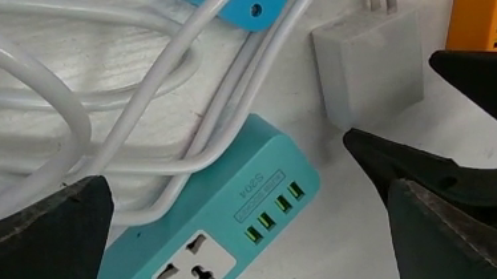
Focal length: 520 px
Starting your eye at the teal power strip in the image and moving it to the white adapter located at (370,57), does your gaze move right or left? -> Right
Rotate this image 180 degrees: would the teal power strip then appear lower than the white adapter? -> No
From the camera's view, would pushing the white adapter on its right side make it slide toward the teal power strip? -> Yes
